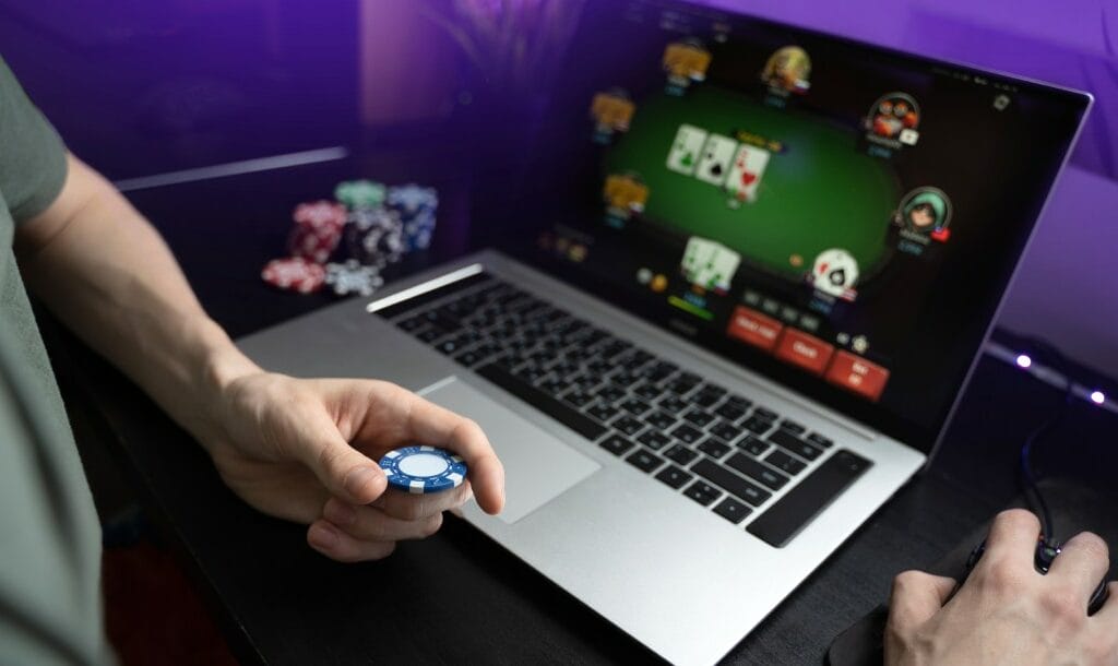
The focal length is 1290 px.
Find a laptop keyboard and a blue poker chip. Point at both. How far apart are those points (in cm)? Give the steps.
Laptop keyboard: pixel (639, 405), depth ≈ 72.4 cm
Blue poker chip: pixel (423, 470), depth ≈ 57.9 cm
Offset across the image ≈ 10.8 cm
Depth offset = 72.4 − 57.9 = 14.5 cm
Total distance = √(offset across the image² + depth offset²) = √(10.8² + 14.5²) = 18.1 cm
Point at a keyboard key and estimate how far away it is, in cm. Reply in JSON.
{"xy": [543, 401], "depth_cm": 72.2}
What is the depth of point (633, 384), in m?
0.743
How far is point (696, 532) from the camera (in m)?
0.627
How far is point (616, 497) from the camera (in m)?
0.648
